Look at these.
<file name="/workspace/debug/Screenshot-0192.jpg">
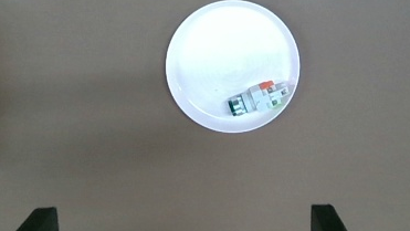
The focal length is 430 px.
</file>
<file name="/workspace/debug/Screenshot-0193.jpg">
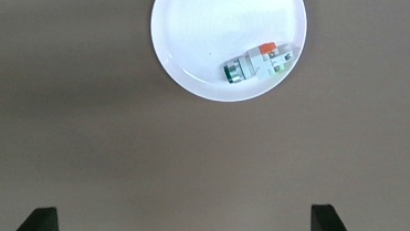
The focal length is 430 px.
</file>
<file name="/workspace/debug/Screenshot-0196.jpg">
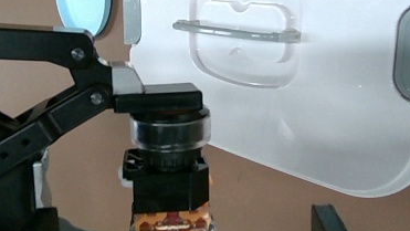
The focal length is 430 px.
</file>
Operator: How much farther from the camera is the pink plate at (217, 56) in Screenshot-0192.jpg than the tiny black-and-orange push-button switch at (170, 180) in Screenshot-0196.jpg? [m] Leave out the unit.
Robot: 0.420
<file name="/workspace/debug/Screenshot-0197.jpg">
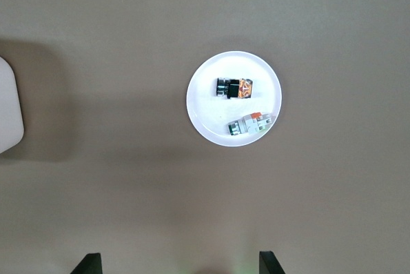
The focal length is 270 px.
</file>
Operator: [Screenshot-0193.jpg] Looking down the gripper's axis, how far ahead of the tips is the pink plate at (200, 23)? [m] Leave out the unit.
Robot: 0.367
